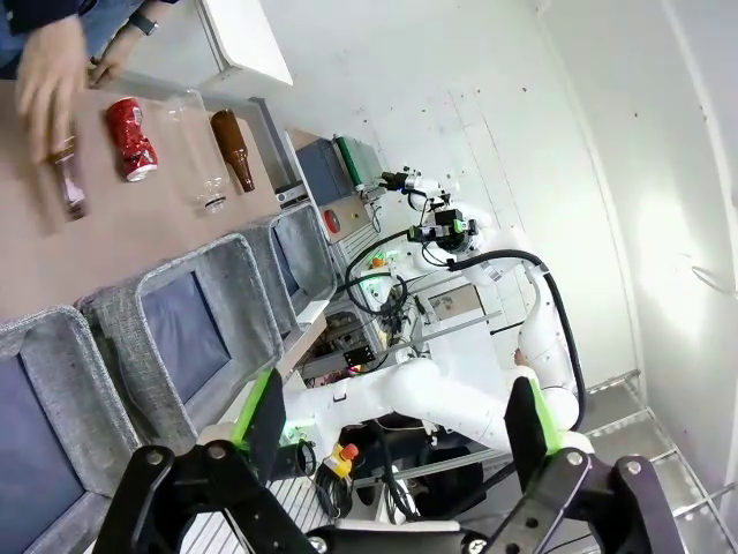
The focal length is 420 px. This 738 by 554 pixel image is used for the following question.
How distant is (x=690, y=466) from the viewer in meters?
2.179

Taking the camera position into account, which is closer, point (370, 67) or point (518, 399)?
point (518, 399)

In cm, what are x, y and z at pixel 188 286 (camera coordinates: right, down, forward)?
(-28.9, 0.6, 63.0)

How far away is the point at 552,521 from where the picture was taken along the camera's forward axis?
2.80 inches

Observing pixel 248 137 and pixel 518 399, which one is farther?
pixel 248 137

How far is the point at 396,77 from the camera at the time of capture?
120.15 inches

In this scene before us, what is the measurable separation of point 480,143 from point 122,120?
293.0cm

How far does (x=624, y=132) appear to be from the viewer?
7.666 ft

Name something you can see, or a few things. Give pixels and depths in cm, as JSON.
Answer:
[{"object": "red can", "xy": [129, 139], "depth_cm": 52.8}]

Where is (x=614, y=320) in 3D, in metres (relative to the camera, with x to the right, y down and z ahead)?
(2.057, 0.311, 3.094)

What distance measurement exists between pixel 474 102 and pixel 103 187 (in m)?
3.039

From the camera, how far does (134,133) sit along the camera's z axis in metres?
0.533

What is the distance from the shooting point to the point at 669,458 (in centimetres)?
227.9

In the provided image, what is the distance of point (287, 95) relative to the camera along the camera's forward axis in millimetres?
3240

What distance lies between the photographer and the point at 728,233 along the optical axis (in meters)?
1.575

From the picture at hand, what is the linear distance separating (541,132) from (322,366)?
2380 millimetres

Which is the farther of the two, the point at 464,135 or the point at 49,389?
the point at 464,135

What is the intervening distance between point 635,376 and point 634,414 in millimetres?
432
